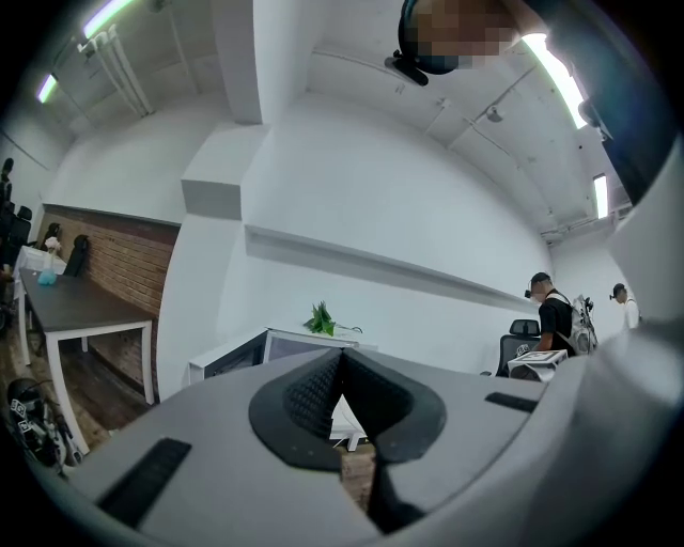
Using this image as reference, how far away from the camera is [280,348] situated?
544 millimetres

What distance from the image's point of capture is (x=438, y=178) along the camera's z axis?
127.6 centimetres

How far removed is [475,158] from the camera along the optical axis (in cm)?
142.0

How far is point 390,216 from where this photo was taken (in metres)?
1.052

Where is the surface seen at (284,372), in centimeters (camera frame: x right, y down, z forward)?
(-3.1, 5.4, 7.5)

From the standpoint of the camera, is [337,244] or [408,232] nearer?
[337,244]

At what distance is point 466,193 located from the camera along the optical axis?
1.364 meters

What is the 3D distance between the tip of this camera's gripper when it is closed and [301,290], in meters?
0.921

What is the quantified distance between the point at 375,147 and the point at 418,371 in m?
1.552

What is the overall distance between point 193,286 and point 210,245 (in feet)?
0.786

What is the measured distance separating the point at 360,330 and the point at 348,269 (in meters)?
0.435

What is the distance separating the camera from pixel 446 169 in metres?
1.346

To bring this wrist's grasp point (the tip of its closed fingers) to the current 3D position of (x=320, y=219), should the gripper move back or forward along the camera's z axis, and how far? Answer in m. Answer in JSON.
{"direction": "forward", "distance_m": 0.816}

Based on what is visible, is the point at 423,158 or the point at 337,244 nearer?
the point at 337,244

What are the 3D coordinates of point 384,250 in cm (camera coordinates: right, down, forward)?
(26.5, -13.5, 99.5)

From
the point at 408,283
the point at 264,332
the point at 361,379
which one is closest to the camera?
the point at 361,379

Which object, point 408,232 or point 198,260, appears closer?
point 198,260

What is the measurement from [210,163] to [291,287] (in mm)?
878

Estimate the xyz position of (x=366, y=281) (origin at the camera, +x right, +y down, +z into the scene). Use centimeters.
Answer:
(16.4, 6.8, 110.4)

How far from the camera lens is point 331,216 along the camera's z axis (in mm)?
948

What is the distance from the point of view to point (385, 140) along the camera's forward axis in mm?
1195

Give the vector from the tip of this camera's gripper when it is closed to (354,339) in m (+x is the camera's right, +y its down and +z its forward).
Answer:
(0.038, 0.210, 0.488)

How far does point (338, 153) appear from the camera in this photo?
3.424 ft

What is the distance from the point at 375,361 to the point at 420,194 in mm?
1418

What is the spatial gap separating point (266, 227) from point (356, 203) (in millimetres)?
576

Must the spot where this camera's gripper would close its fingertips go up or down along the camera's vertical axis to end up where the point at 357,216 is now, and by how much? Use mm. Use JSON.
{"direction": "up", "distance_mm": 406}

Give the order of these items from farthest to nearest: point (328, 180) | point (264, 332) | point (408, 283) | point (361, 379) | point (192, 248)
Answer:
point (408, 283) > point (328, 180) > point (192, 248) > point (264, 332) > point (361, 379)
